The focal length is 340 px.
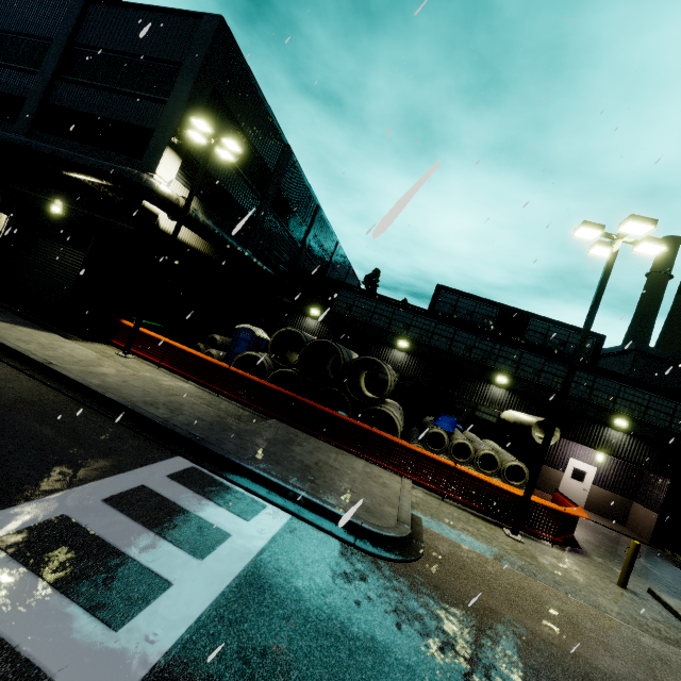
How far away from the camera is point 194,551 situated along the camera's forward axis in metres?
4.86

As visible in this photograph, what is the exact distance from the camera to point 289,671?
3652 mm

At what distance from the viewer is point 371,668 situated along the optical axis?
4.08 m

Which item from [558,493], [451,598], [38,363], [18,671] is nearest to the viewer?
[18,671]

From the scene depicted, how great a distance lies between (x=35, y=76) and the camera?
17016 millimetres

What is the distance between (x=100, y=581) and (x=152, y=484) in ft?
7.66

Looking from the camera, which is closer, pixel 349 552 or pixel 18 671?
pixel 18 671

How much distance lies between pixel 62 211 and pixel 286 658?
19223mm

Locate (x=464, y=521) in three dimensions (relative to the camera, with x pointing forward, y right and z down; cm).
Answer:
(1004, 365, 535)

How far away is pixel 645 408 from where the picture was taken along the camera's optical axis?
18.1 m

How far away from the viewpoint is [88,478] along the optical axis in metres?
5.57

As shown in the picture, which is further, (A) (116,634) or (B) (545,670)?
(B) (545,670)

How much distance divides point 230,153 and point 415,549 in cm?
1636

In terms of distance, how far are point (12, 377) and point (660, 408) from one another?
26.8 m

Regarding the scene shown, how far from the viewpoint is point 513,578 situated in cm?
790

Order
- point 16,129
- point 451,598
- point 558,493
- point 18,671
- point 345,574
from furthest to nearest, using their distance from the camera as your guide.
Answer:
point 16,129
point 558,493
point 451,598
point 345,574
point 18,671

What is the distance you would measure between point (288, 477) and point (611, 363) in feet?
154

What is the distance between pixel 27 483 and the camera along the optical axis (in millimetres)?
4918

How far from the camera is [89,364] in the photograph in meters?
10.7

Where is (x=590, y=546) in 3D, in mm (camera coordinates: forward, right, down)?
(12648, 9269, 7648)

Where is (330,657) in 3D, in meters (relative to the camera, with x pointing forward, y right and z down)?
(4.02, -0.12, 3.74)

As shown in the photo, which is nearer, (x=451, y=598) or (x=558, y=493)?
(x=451, y=598)

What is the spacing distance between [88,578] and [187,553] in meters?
1.21
